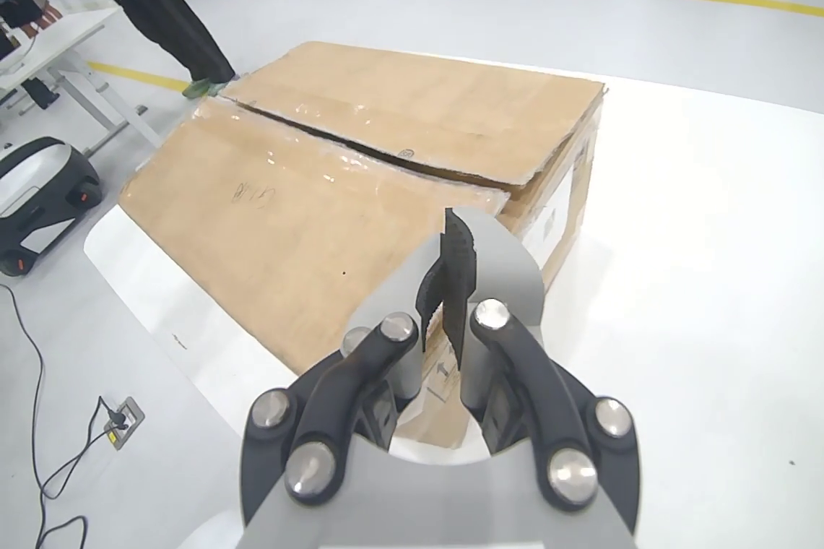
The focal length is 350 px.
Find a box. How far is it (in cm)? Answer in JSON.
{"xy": [300, 186], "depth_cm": 22.7}
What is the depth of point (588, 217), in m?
0.359
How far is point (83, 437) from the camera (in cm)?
101.1
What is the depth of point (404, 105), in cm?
25.4
